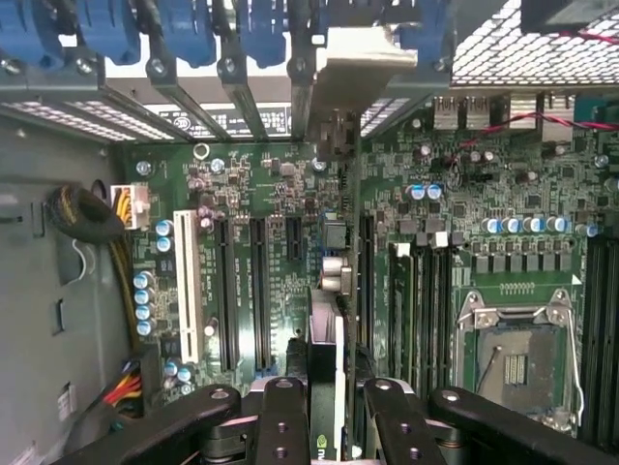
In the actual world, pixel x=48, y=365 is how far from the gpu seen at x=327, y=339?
0.121m
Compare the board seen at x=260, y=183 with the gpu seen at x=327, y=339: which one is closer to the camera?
The gpu
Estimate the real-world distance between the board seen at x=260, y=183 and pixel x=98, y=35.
0.128m
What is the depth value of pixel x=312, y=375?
0.123m
